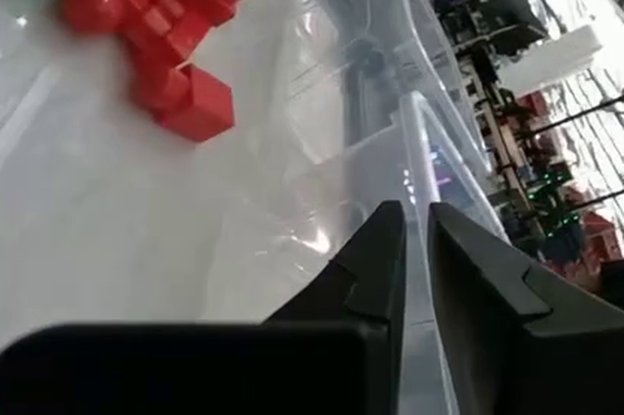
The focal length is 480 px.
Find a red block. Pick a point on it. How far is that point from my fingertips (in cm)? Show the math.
Where the fingertips would meet: at (405, 229), depth ~ 10.9 cm
Red block: at (199, 118), depth ~ 30.2 cm
Ahead = object depth - fingertip depth = 30.2 - 10.9 = 19.3 cm
Right of the fingertips ~ -11.0 cm
Down from the fingertips ~ -3.6 cm
Straight-line distance = sqrt(ahead**2 + right**2 + down**2) = sqrt(19.3**2 + (-11.0)**2 + (-3.6)**2) = 22.5 cm
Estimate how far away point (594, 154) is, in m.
4.000
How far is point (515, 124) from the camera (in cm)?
381.1
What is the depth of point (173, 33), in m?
0.297
